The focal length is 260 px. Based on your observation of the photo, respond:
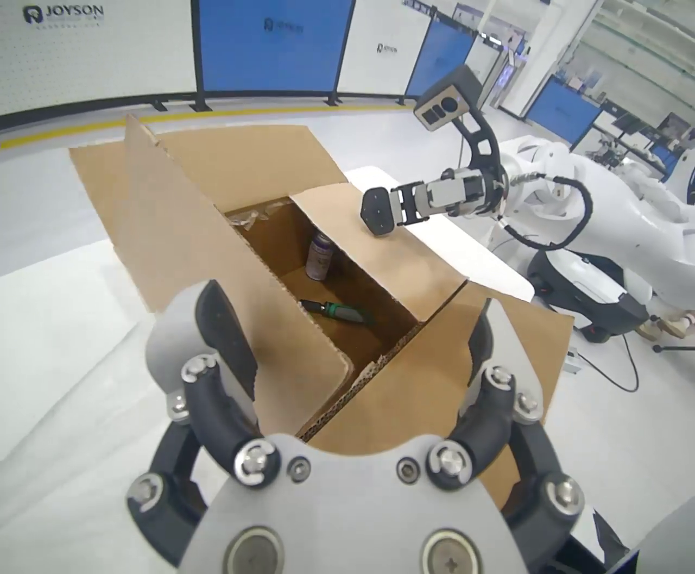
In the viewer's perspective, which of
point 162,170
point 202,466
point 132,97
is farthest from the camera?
point 132,97

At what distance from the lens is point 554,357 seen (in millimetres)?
224

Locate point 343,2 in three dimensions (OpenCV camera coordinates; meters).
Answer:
(-0.103, -2.564, 2.157)

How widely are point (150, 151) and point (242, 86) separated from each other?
8.699 feet

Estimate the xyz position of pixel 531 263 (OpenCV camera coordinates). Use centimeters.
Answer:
(123.0, -16.2, 176.7)

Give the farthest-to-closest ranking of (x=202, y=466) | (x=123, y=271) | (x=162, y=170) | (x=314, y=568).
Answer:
(x=123, y=271)
(x=202, y=466)
(x=162, y=170)
(x=314, y=568)

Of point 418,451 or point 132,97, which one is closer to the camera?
point 418,451

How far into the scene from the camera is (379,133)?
2.770 metres

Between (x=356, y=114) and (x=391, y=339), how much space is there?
321.4 cm

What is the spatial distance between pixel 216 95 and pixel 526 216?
261.7 centimetres

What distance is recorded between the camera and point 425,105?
274 mm

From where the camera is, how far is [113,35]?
4.464 feet

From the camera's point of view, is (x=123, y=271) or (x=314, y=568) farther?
(x=123, y=271)

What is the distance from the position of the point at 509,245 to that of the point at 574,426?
125.6 centimetres

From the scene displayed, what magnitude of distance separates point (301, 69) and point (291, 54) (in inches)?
6.96

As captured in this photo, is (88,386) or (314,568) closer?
(314,568)

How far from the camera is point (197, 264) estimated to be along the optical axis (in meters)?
0.164

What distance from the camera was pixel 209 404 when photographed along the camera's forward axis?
2.69 inches

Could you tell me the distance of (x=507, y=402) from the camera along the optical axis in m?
0.078

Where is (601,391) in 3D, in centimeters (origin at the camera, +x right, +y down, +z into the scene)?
(144.4, 60.8, 141.5)

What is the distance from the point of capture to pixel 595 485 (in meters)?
1.083

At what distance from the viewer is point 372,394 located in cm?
20.6

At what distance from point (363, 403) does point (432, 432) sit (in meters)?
0.053
